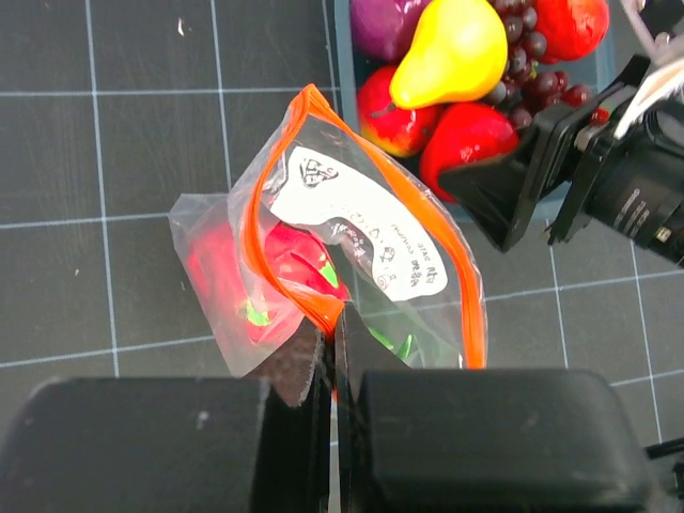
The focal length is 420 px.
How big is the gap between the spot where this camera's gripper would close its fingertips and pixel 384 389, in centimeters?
11.3

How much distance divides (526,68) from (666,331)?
1.092 ft

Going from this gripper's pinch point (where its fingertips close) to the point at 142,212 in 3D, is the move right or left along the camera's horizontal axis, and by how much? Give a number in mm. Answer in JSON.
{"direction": "left", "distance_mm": 165}

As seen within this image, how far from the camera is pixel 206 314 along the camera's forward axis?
1.118 feet

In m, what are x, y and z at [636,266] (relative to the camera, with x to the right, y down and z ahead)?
(0.324, 0.009, 0.458)

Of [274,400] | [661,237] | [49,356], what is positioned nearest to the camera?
[274,400]

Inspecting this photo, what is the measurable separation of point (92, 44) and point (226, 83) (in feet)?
0.37

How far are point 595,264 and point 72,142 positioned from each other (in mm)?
516

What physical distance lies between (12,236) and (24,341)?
8.3cm

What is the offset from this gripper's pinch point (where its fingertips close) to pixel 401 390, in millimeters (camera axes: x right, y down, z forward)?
(8, -7, -115)

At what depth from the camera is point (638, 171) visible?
21.9cm

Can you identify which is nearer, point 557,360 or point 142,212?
point 142,212

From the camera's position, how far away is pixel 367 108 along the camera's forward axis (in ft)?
1.13

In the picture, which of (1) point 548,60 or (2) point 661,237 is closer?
(2) point 661,237

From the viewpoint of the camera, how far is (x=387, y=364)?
90 mm

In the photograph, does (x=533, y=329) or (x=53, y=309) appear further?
(x=533, y=329)

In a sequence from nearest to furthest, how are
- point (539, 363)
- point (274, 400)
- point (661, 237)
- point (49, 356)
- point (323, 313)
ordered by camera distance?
1. point (274, 400)
2. point (323, 313)
3. point (661, 237)
4. point (49, 356)
5. point (539, 363)

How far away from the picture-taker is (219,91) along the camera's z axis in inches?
14.72

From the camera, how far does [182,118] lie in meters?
0.36

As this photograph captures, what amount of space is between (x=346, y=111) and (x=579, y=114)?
6.49 inches

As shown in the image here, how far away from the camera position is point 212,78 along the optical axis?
0.37 meters

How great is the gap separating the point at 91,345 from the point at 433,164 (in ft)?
1.01

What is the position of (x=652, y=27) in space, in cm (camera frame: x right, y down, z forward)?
(13.9, -10.4, 18.7)

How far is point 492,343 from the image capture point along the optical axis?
1.354ft

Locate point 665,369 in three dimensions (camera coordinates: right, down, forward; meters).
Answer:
(0.354, 0.121, 0.456)

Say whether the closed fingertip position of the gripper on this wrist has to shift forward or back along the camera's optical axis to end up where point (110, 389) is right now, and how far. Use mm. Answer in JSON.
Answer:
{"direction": "back", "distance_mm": 115}

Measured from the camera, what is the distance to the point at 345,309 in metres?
0.14
